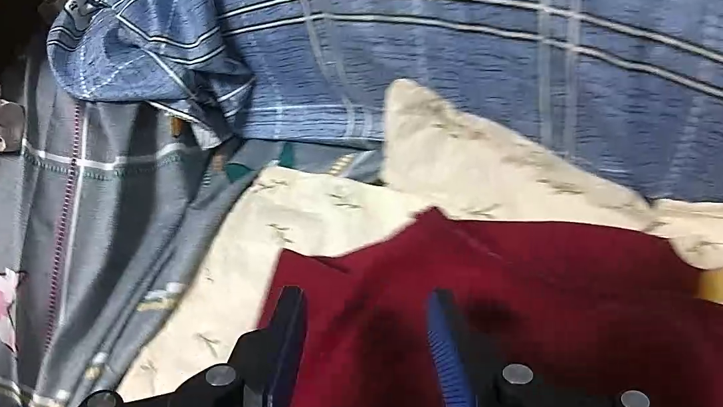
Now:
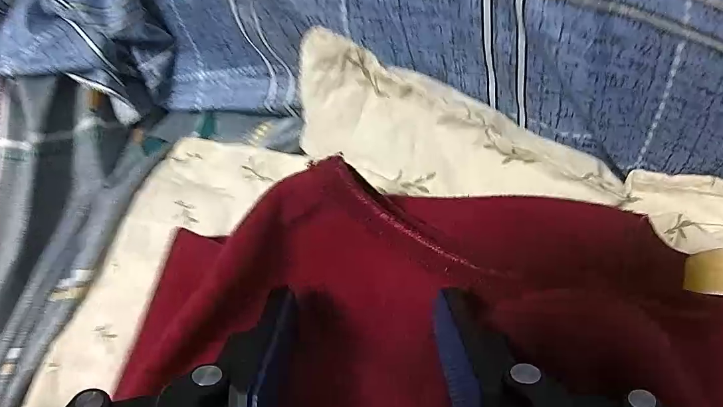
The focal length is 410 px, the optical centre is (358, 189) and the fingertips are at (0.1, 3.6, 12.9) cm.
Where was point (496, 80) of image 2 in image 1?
[549, 126]
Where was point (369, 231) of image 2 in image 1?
[445, 251]
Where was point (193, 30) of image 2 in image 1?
[273, 67]
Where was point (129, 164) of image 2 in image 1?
[216, 188]
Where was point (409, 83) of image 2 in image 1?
[479, 128]
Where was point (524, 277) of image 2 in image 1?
[568, 290]
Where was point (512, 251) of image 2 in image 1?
[559, 268]
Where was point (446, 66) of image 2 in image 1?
[508, 113]
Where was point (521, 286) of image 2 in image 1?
[565, 297]
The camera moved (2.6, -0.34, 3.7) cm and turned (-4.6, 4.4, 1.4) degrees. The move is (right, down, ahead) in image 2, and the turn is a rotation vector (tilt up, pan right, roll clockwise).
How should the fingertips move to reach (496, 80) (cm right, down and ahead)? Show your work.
Same point in image 1: (549, 126)
Lens distortion: too large to triangulate
Depth by eye ≈ 18.3 cm
Right of the camera ≈ 6.5 cm
Down from the camera ≈ -5.2 cm
From the fingertips = (right, down, depth) - fingertips = (6.5, -5.2, 18.3) - (0.1, 3.6, 12.9) = (6.4, -8.8, 5.4) cm
Between the fingers? no
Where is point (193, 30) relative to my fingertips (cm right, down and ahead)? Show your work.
Same point in image 1: (273, 67)
Lens distortion: too large to triangulate
Depth by eye ≈ 28.3 cm
Right of the camera ≈ -12.9 cm
Down from the camera ≈ -12.3 cm
From the fingertips = (right, down, depth) - fingertips = (-12.9, -12.3, 28.3) - (0.1, 3.6, 12.9) = (-13.0, -15.9, 15.4) cm
Between the fingers? no
